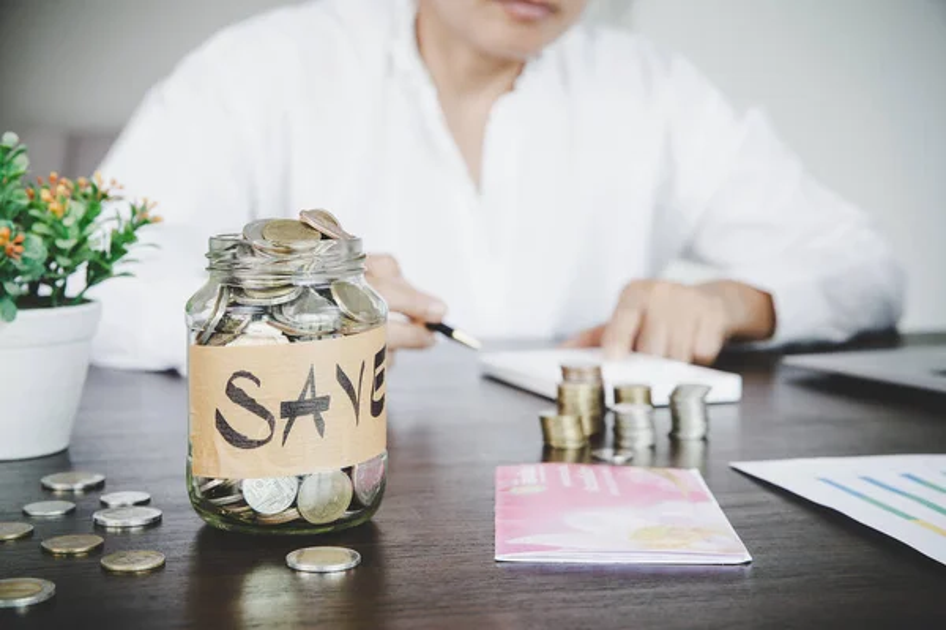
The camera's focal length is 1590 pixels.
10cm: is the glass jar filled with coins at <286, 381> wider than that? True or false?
False.
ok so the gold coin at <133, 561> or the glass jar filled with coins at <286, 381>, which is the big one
glass jar filled with coins
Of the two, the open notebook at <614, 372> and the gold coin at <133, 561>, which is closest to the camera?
gold coin
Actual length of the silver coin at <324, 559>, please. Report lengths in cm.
3
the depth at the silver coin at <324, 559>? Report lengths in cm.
56
